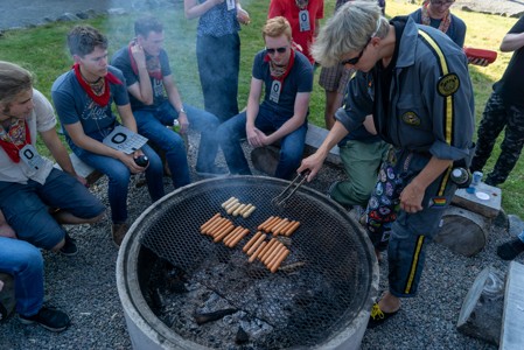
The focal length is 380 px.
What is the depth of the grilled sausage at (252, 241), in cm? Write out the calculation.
Endpoints: (261, 231), (242, 251)
Physical span ≈ 21.9 cm
Apparent span = √((261 - 242)² + (251 - 231)²) = 28 px
Distance = focal length · physical span / apparent span = 380 · 21.9 / 28 = 297.2 cm
